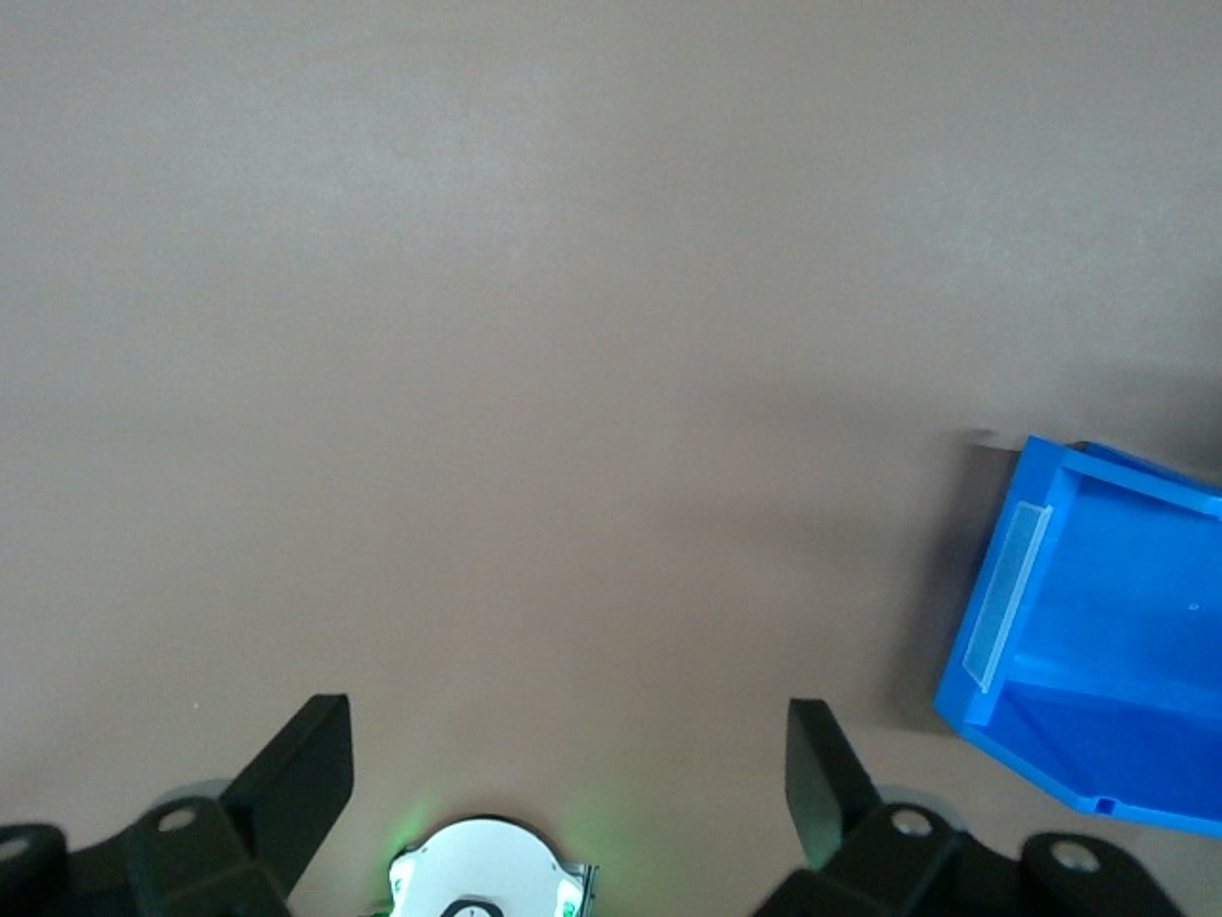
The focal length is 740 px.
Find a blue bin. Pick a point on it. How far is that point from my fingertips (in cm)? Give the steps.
Where the fingertips would meet: at (570, 746), depth ≈ 16.4 cm
Blue bin: at (1083, 673), depth ≈ 64.4 cm
Forward = object depth - fingertip depth = 64.4 - 16.4 = 48.0 cm
Right of the fingertips ≈ 42.0 cm
Down from the fingertips ≈ 11.9 cm
Distance = √(forward² + right² + down²) = √(48.0² + 42.0² + 11.9²) = 64.9 cm
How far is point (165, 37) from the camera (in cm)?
54.1
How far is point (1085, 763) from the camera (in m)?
0.563
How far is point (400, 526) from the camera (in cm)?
63.0
